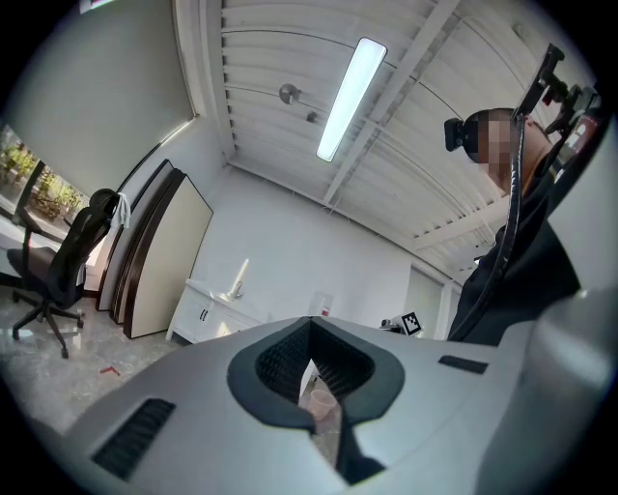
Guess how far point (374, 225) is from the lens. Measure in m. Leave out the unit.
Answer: 2.603
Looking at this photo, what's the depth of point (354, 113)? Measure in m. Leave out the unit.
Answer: 0.958
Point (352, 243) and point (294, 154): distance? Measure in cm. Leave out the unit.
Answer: 180.6
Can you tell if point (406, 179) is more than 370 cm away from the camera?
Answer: No.
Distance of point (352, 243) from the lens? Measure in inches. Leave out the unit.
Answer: 102.6
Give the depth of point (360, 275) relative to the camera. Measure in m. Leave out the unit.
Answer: 2.455
